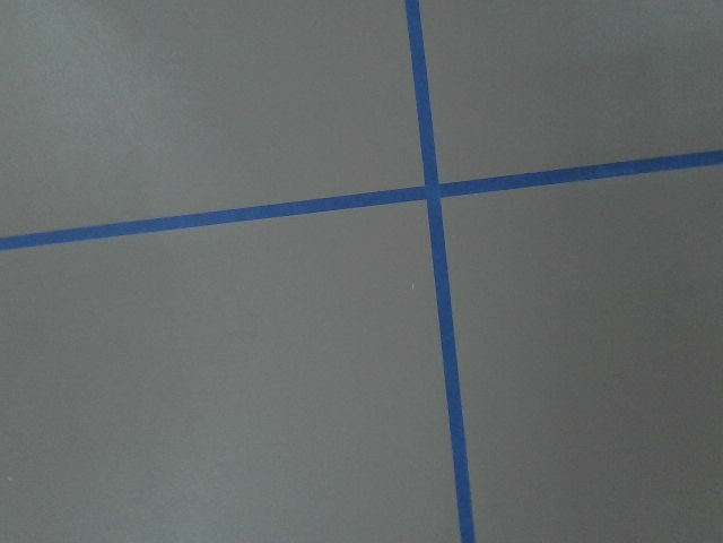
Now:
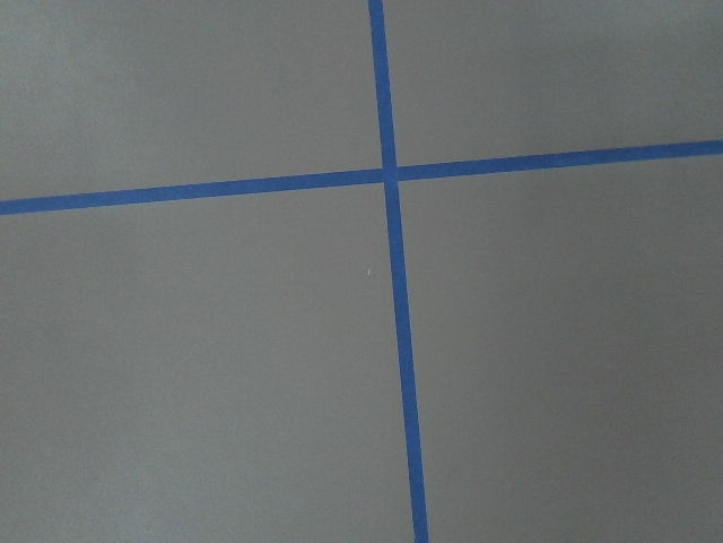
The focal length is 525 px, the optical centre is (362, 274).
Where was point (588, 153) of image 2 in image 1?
[629, 163]
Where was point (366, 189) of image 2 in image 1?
[409, 206]
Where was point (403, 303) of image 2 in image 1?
[448, 317]
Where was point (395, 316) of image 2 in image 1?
[441, 329]
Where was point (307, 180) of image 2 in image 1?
[352, 200]
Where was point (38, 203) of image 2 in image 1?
[104, 229]
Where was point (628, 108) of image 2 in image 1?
[670, 116]
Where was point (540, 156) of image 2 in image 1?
[581, 168]
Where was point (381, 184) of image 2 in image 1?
[424, 201]
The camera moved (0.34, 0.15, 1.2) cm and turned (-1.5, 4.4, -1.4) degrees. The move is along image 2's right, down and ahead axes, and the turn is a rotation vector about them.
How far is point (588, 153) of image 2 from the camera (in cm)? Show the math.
In image 1: (629, 163)
Lens distortion: small
Without the rotation = (629, 163) rotated by (1.5, -4.4, 1.4) degrees = (584, 159)
Disparity in y = 159 - 153 = 6 px, too small to triangulate
Depth: about 36.7 cm
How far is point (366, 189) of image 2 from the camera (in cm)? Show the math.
In image 1: (409, 206)
Lens distortion: small
Without the rotation = (409, 206) rotated by (1.5, -4.4, 1.4) degrees = (370, 193)
Disparity in x = 370 - 366 = 4 px, too small to triangulate
Depth: about 36.9 cm
